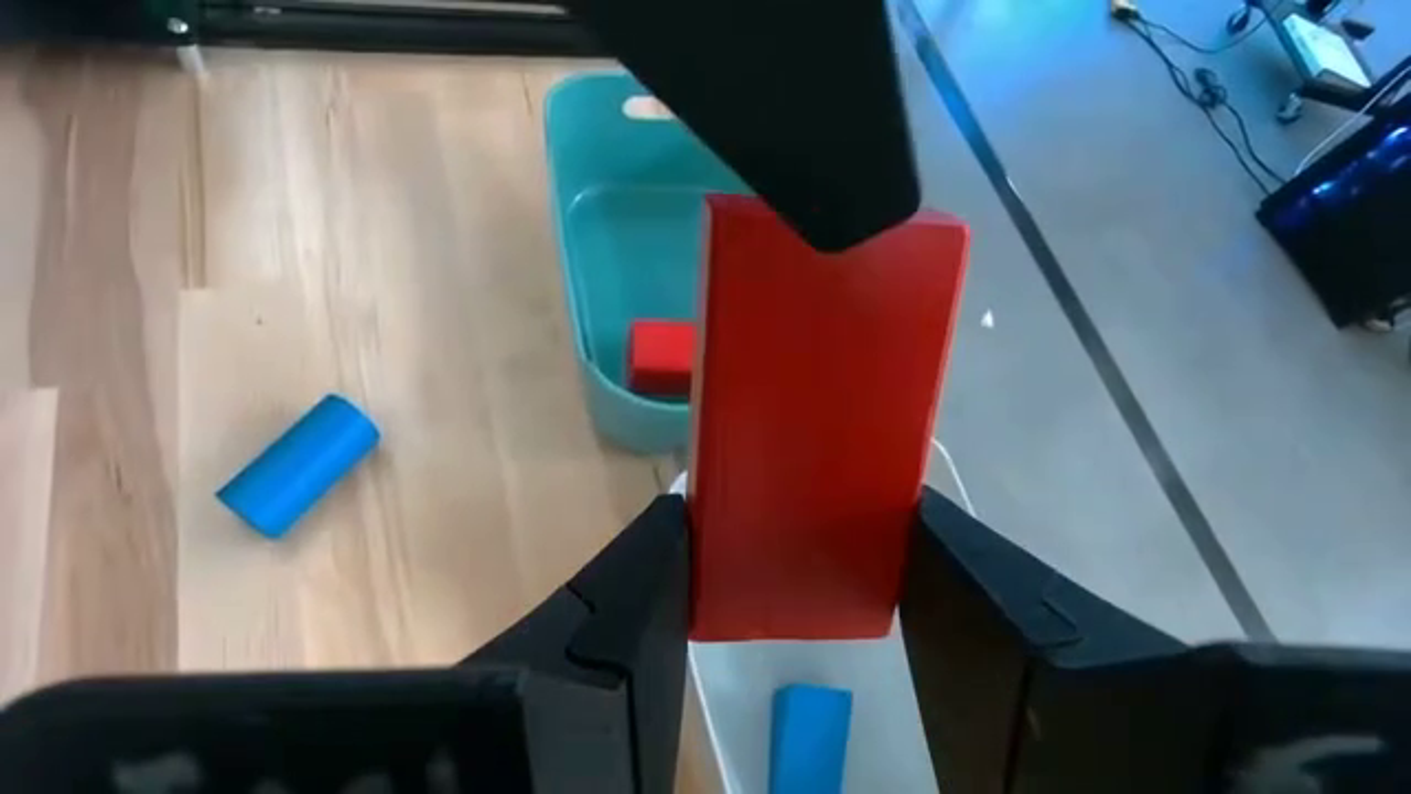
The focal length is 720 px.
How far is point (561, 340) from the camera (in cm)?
39.4
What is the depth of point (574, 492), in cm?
35.8
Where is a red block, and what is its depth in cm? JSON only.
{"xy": [825, 327], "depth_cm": 8.6}
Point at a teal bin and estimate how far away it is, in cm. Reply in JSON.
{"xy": [633, 173], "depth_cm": 44.0}
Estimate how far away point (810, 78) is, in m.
0.07
